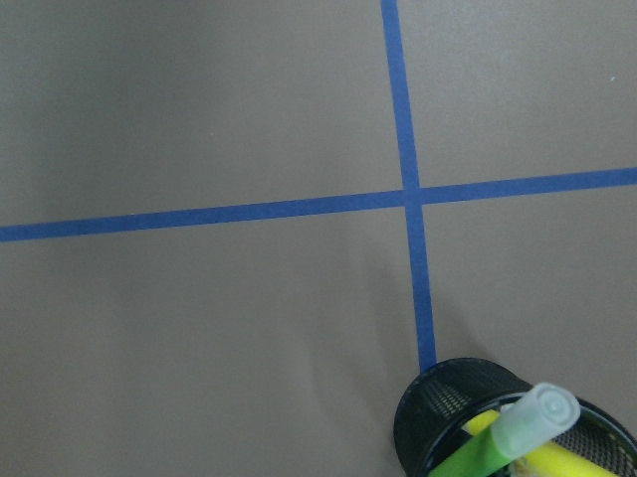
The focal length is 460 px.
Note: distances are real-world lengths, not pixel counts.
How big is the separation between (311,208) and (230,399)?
0.124m

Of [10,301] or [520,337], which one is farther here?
[10,301]

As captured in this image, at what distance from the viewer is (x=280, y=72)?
289 mm

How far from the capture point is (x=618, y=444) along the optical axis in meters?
0.170

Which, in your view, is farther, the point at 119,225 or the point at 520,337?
the point at 119,225

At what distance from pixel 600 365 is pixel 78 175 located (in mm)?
333

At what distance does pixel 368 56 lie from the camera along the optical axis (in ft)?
0.938

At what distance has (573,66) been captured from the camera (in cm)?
27.6

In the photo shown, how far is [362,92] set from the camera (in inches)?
11.17

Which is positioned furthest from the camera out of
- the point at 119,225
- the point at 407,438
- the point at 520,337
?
the point at 119,225

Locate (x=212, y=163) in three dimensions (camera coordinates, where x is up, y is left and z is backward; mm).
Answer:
(46, 66, -286)

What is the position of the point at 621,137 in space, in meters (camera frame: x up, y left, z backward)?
(0.059, -0.179, -0.270)

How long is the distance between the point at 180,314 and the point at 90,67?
0.172m

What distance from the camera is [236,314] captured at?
0.903 feet

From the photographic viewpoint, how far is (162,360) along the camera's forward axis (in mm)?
276

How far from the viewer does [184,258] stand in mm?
281

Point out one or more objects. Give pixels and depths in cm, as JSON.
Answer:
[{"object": "light green pen", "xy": [502, 437], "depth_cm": 17.3}]

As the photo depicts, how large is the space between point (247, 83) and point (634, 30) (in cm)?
23.8
